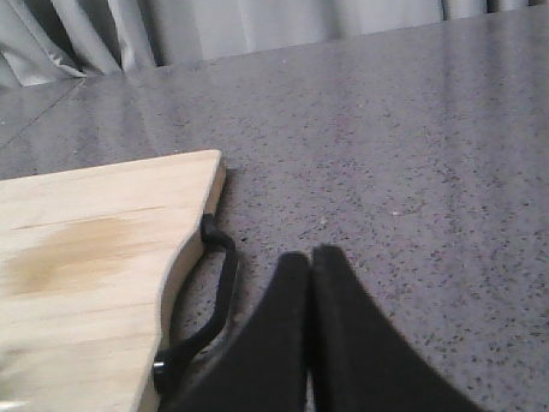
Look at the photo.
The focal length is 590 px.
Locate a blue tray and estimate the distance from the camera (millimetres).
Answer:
no blue tray in this image
